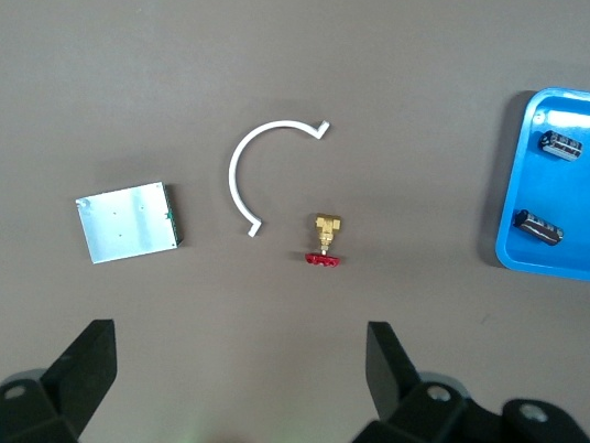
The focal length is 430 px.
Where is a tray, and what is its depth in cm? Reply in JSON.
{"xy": [568, 194], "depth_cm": 62.5}
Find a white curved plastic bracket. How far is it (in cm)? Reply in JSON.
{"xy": [316, 133], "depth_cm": 60.6}
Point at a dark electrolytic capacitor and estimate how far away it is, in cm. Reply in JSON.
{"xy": [526, 222], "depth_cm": 60.5}
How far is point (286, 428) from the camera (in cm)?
69.1
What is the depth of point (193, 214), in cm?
64.7
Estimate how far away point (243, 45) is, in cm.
61.3
